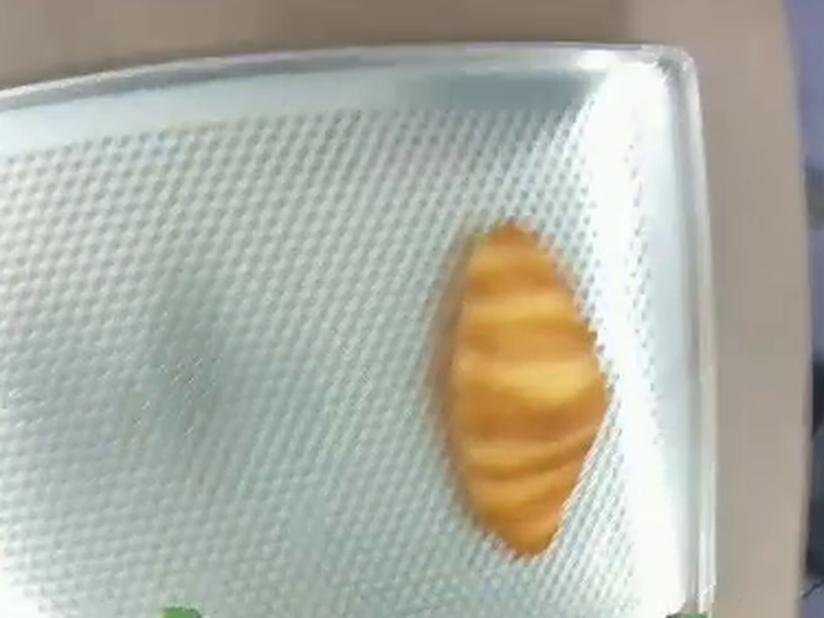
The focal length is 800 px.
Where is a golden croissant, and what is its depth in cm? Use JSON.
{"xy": [524, 385], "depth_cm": 31.7}
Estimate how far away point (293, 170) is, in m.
0.320
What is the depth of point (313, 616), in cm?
35.4
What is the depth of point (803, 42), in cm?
141.5
